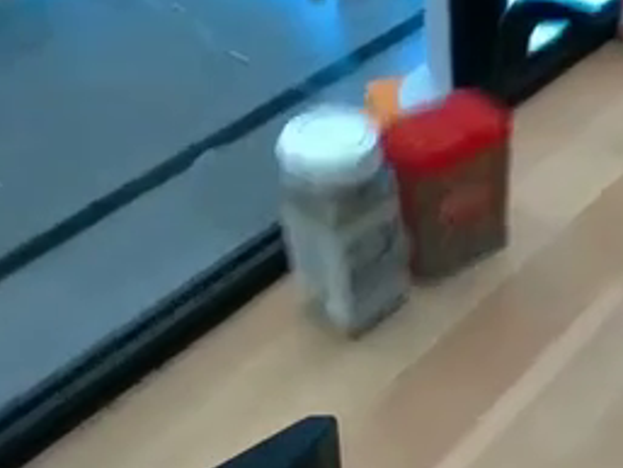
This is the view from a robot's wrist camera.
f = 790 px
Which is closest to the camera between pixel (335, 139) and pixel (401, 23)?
When pixel (335, 139) and pixel (401, 23) are compared by distance to the camera, the closer is pixel (335, 139).
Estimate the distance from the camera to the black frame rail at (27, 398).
The picture puts the black frame rail at (27, 398) at a depth of 0.39 meters.
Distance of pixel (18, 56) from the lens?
Looking through the camera, pixel (18, 56) is about 2.64 meters away.
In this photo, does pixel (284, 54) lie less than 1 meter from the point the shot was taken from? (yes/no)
No
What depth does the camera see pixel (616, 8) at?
Measured from the camera, pixel (616, 8) is 0.60 meters away.
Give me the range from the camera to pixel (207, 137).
Looking through the camera, pixel (207, 137) is about 2.20 meters away.
